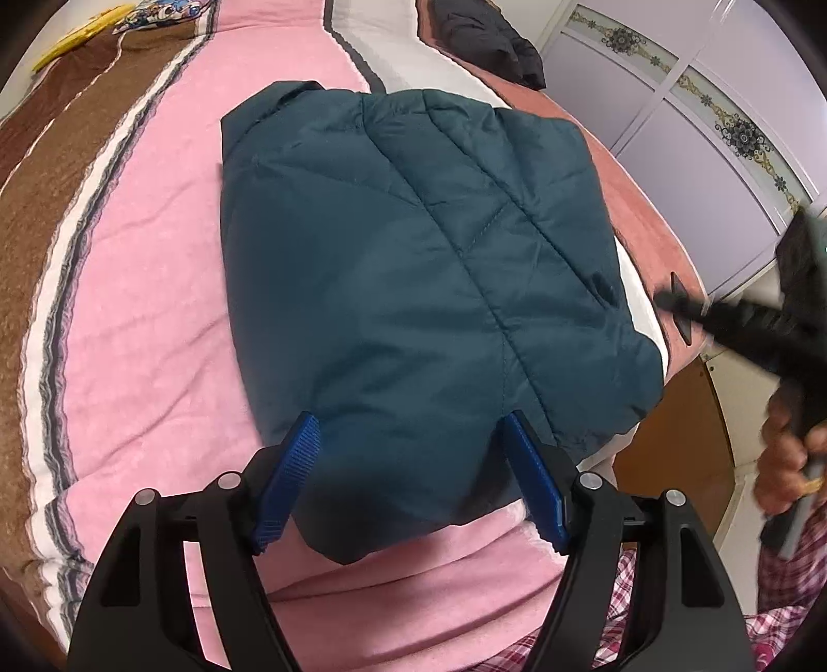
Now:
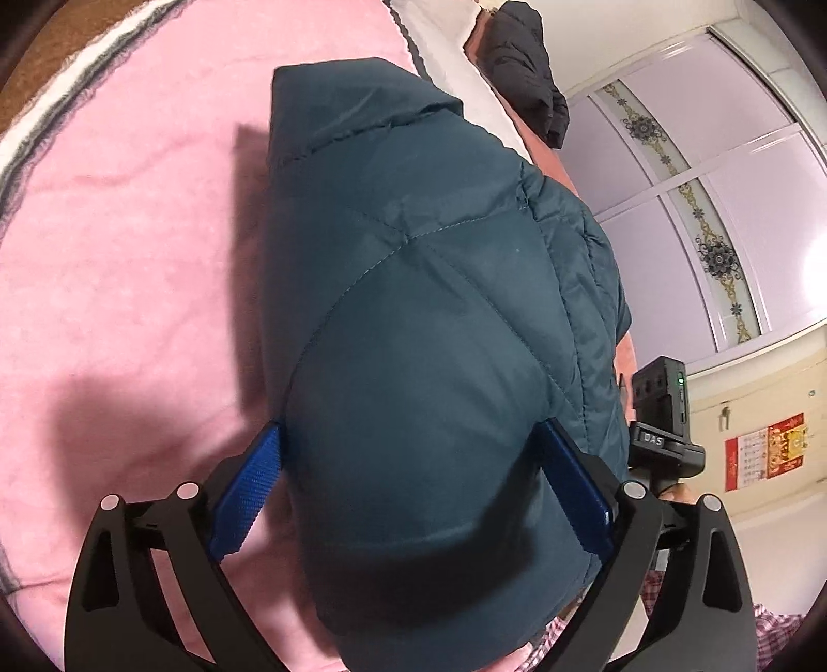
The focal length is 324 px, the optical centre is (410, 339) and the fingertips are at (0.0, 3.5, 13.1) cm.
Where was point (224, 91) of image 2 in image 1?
[204, 149]
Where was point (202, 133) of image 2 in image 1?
[196, 177]
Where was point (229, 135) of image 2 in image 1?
[213, 172]
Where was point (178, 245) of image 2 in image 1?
[192, 243]
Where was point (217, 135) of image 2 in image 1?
[206, 175]
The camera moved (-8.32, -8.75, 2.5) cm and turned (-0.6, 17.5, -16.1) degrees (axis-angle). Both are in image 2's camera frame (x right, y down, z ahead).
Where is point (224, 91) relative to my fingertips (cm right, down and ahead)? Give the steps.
Match in image 1: (204, 149)
Lens distortion: too large to triangulate
Depth ≈ 14.9 cm
Right of the camera ≈ -13.2 cm
Down from the camera ≈ -17.6 cm
Offset = (right, down, depth) - fingertips = (-13.2, -17.6, 14.9) - (0.0, 3.5, 13.1) = (-13.2, -21.1, 1.8) cm
Between the fingers? no
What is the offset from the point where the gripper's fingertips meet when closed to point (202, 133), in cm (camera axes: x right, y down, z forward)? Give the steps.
Match in image 1: (196, 177)
Lens distortion: too large to triangulate
Depth ≈ 13.6 cm
Right of the camera ≈ -12.7 cm
Down from the camera ≈ -12.6 cm
Offset = (right, down, depth) - fingertips = (-12.7, -12.6, 13.6) - (0.0, 3.5, 13.1) = (-12.7, -16.1, 0.5) cm
Between the fingers? no
